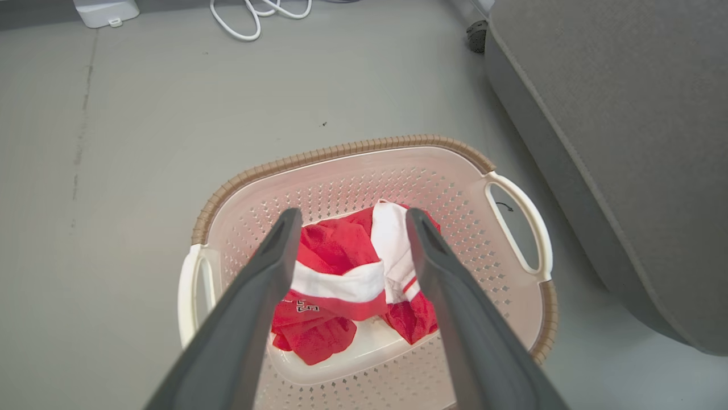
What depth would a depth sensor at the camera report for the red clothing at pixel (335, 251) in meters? It's roughly 0.226m from the lens.
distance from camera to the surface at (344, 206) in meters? Around 0.353m.
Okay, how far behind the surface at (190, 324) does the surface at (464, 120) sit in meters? Around 0.351m, I think.
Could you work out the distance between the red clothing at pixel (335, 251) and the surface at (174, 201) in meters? The distance is about 0.282m.
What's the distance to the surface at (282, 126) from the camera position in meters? The surface at (282, 126) sits about 0.450m away.
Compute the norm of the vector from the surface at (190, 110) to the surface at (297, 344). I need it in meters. About 0.385m apart.
